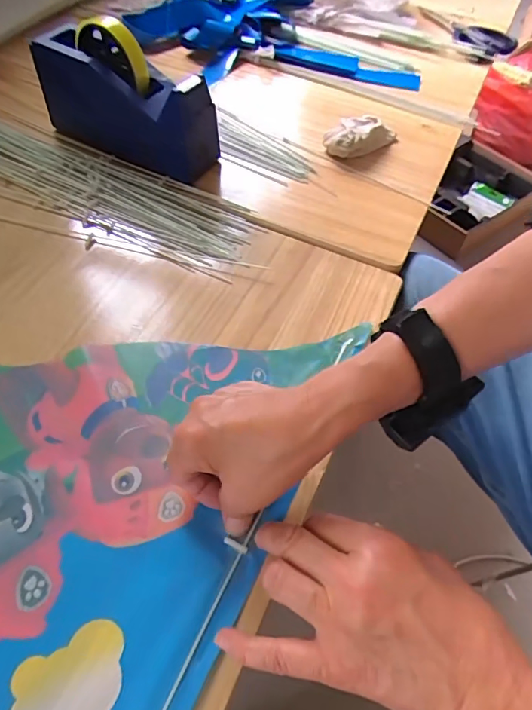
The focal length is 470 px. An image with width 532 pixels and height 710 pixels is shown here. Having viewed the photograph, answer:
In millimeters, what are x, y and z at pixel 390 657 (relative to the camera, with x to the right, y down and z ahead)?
(61, 148, 231)

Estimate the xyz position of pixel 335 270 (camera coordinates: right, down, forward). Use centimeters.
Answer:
(6.9, -8.3, 46.9)

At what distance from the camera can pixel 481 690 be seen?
0.718 ft

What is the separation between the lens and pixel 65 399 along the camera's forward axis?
0.380m

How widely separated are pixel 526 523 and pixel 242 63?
67.5 centimetres

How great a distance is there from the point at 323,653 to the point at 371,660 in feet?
0.083

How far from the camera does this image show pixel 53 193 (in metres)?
0.511

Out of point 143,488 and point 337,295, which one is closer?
point 143,488

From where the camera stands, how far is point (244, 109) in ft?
2.007

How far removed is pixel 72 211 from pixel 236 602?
41.0 cm

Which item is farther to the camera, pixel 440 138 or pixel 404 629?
pixel 440 138

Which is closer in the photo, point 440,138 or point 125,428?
point 125,428

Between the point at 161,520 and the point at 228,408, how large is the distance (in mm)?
101

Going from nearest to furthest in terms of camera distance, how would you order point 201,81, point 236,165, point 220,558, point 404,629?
point 404,629
point 220,558
point 201,81
point 236,165

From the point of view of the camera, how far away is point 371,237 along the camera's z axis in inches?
19.35

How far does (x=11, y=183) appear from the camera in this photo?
0.521 meters

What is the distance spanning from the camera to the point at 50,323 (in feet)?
1.405

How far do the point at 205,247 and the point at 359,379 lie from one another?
10.56 inches

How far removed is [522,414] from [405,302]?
0.146 m

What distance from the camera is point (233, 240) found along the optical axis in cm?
49.2

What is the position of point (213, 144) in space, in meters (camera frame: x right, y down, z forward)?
(-0.058, -0.234, 0.527)

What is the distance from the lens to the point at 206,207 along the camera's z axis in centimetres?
50.4

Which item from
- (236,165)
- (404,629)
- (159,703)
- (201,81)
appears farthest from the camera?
(236,165)
